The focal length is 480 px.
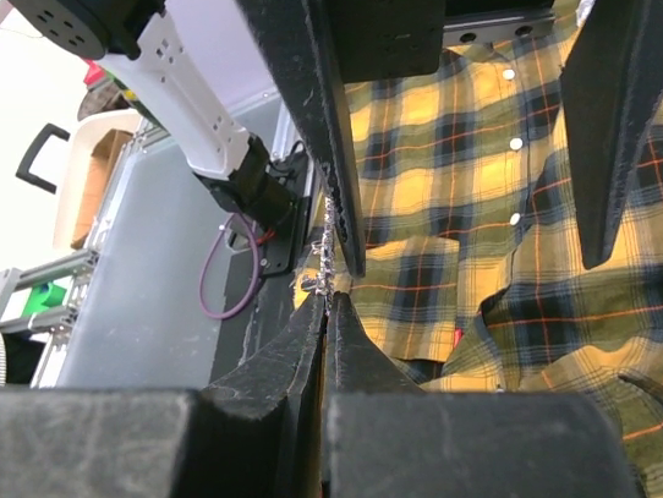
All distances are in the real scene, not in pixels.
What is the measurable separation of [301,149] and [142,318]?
0.36 m

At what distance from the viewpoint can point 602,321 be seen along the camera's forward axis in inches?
14.66

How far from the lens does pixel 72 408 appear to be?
3.4 cm

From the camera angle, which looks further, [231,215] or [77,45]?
[231,215]

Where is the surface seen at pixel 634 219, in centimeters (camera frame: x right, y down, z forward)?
(24.7, -2.4, 38.3)

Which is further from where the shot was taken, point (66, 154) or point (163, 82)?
point (66, 154)

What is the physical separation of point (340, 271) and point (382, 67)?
38.5 centimetres

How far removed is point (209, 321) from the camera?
67.0 cm

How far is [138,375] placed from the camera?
70.2cm

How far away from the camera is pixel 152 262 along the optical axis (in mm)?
819

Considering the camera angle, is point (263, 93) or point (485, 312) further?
point (263, 93)

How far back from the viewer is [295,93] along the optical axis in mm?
135

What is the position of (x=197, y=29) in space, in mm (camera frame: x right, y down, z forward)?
(-217, -355, 777)

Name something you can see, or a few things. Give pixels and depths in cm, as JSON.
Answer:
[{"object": "brooch", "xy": [327, 242], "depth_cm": 14.7}]

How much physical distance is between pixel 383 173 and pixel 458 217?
0.13 metres

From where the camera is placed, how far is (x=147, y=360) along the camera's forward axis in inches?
27.87

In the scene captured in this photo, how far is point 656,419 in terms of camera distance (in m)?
0.29

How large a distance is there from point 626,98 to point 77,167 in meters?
1.37
